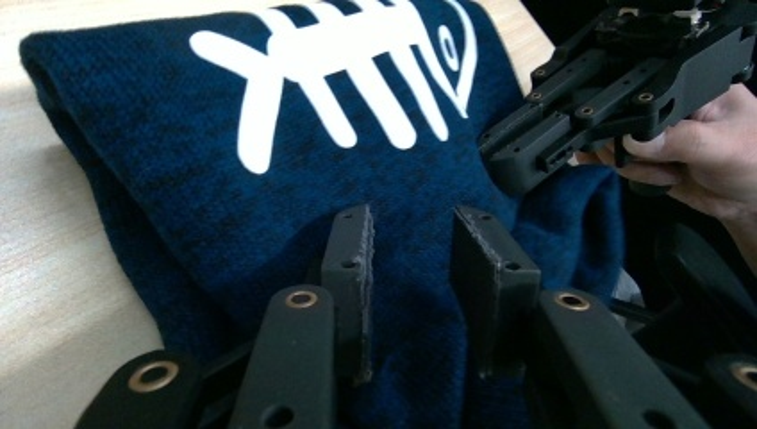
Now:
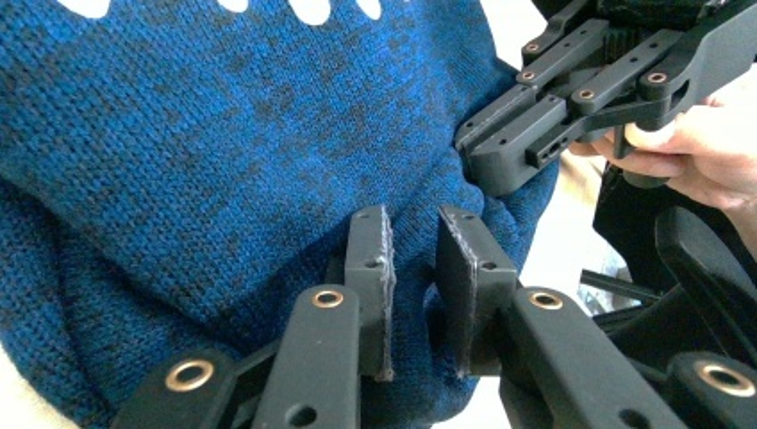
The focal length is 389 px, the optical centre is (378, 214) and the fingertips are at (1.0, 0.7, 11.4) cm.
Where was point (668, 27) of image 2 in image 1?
[655, 56]
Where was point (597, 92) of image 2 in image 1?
[596, 109]
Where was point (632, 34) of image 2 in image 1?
[626, 62]
